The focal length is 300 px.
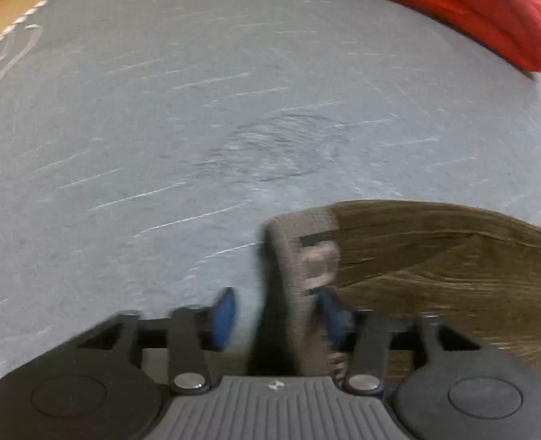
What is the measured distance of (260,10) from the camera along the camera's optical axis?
371mm

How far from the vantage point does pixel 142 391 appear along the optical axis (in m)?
0.055

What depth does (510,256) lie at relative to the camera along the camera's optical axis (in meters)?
0.201

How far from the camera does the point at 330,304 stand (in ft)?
0.387

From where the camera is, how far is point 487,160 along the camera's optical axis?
11.10 inches

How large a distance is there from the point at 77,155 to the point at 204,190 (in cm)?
13.7

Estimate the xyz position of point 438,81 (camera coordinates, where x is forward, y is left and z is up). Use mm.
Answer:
(340, -235, 198)

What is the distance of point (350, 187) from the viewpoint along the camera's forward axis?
0.242 metres

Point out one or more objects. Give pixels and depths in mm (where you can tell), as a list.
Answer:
- pants [467, 275]: 185 mm
- grey ribbed band [300, 275]

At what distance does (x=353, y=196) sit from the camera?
9.37 inches

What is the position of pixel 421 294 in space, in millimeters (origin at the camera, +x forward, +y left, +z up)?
(175, -100, -49)

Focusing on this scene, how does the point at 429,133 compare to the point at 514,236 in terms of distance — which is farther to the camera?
the point at 429,133

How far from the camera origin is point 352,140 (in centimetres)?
26.5

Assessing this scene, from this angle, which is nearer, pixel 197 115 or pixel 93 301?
pixel 93 301

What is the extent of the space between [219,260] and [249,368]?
0.076 meters

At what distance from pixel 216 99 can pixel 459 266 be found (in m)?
0.259

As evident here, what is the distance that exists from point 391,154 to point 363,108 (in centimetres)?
6.2

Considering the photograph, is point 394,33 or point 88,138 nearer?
point 88,138
